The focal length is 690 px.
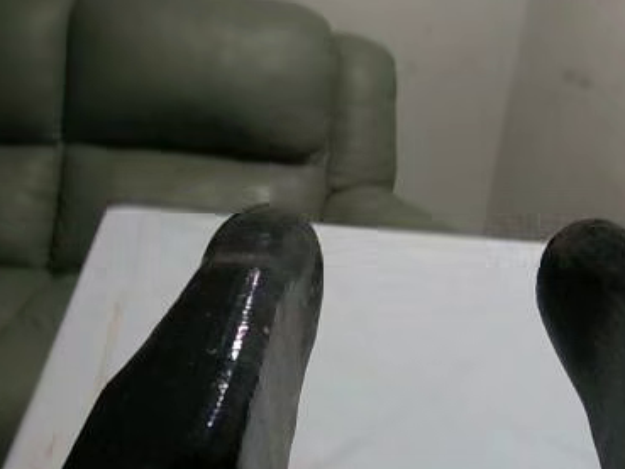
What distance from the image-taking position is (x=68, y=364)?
1.359ft

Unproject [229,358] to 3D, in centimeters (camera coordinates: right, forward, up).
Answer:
(-0.8, 6.7, -1.1)

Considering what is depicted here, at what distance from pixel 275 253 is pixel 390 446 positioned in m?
0.32

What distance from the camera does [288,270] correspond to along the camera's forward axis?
81mm

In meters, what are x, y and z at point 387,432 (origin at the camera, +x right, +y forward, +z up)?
(0.042, 0.386, -0.108)

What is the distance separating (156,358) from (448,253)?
2.266ft

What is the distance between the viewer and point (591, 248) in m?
0.09

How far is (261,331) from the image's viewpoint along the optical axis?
7.0 cm

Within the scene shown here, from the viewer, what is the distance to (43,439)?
0.34 m

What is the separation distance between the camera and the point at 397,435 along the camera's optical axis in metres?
0.38

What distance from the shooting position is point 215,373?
65 mm

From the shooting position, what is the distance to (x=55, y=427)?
1.155 ft

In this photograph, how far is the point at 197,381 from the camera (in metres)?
0.07

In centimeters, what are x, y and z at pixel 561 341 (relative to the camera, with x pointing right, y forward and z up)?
(3.5, 9.6, -1.5)
